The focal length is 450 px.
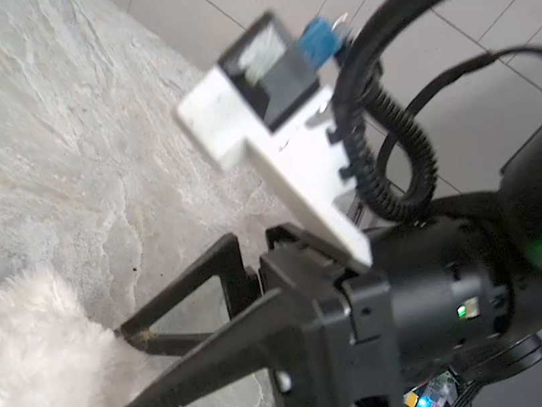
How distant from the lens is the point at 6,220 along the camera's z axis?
0.985ft

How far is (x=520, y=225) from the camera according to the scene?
17.7cm

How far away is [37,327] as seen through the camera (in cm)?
17.2

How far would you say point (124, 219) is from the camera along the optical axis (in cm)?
36.6

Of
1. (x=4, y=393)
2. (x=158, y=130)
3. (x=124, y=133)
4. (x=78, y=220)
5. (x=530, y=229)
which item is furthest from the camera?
(x=158, y=130)

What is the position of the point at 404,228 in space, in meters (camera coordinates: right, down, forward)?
(0.051, 0.011, 0.201)

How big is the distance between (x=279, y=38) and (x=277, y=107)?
0.021m

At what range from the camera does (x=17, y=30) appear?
453 millimetres

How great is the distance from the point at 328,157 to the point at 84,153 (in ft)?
0.927

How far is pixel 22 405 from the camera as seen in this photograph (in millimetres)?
146

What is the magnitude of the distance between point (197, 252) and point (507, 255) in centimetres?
25.0

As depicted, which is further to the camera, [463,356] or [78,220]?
[78,220]

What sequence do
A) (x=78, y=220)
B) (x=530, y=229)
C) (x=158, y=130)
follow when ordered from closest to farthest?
1. (x=530, y=229)
2. (x=78, y=220)
3. (x=158, y=130)

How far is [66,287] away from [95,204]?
6.09 inches

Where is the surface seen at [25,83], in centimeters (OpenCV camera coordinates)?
(-23.4, -10.7, 40.7)

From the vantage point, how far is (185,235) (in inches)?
15.50

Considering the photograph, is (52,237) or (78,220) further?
(78,220)

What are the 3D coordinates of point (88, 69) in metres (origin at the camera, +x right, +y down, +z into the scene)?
(-0.197, -0.133, 0.475)

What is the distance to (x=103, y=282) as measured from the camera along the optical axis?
313mm

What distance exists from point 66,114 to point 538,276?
14.95 inches

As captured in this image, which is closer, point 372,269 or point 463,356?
point 372,269

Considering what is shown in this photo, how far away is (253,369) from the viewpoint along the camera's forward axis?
0.146m

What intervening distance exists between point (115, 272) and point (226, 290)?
0.146 m
